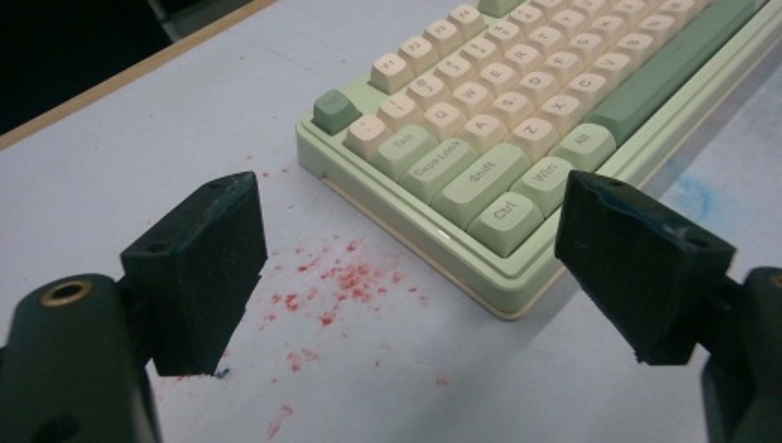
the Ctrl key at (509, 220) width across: 2.2 centimeters
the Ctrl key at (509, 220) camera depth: 13.9 centimeters
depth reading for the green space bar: 16.5 centimeters
